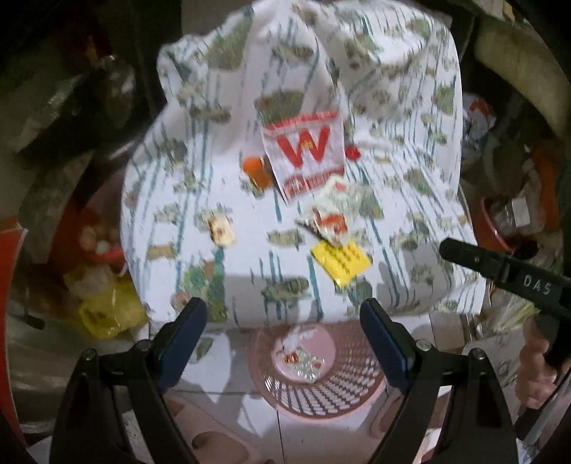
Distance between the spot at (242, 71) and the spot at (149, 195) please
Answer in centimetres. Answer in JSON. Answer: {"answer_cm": 21.3}
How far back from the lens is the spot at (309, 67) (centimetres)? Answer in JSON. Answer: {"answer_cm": 21.7}
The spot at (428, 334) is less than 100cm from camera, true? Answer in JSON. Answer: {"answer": true}
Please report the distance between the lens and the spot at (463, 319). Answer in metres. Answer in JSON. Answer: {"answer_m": 0.413}
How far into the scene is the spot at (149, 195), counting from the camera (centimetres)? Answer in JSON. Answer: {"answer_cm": 27.3}
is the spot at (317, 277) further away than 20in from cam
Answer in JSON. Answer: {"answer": false}
